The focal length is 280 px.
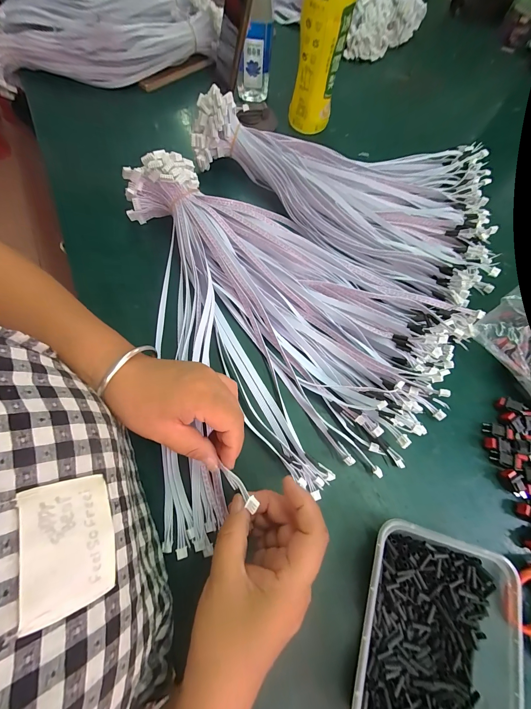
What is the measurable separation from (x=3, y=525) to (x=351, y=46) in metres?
0.79

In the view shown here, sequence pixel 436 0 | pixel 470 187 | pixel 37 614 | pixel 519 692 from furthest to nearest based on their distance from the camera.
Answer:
pixel 436 0 > pixel 470 187 > pixel 519 692 > pixel 37 614

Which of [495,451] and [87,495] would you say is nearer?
[87,495]

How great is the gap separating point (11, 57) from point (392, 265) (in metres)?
0.71

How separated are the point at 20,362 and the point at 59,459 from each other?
61 mm

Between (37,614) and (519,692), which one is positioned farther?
(519,692)

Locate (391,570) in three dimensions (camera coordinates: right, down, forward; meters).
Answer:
(0.104, 0.178, 0.228)

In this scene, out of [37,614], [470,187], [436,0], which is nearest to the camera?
[37,614]

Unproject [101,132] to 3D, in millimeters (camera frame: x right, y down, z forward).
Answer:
(-317, -430, 534)

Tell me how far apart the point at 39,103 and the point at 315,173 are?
0.58 m

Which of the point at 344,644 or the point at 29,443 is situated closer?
the point at 29,443

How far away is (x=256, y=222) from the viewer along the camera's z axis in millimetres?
319

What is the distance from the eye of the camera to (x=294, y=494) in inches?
7.51

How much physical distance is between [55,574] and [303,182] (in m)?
0.43

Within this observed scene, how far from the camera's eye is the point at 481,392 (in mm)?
309

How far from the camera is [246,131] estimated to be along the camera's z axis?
0.38 metres

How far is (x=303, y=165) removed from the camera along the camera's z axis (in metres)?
0.38

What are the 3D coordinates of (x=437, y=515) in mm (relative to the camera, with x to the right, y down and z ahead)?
(163, 152, 261)

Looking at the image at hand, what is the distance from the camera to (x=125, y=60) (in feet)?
1.51

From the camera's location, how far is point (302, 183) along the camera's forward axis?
1.202 ft

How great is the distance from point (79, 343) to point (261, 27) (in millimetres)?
548

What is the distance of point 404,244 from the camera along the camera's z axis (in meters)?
0.35

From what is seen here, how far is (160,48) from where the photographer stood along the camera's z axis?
45.8 cm
